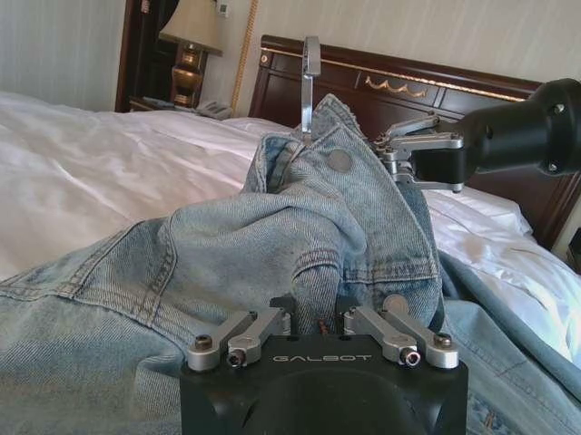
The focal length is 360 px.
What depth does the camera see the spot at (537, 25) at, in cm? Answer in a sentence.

In camera coordinates, the spot at (537, 25) has a depth of 157.7 cm.

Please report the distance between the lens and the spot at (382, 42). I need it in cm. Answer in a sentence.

Relative to the camera, the spot at (382, 42) sits at a depth of 200.2 cm.

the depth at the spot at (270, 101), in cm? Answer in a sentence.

The camera is separated from the spot at (270, 101) by 246.6 cm.

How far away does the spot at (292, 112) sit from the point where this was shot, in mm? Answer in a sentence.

The spot at (292, 112) sits 2379 mm from the camera.

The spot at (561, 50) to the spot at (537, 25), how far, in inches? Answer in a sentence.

A string stretched from the spot at (561, 50) to the spot at (537, 25) would measure 6.0 in.

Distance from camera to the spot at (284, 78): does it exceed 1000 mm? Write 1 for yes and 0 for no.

1

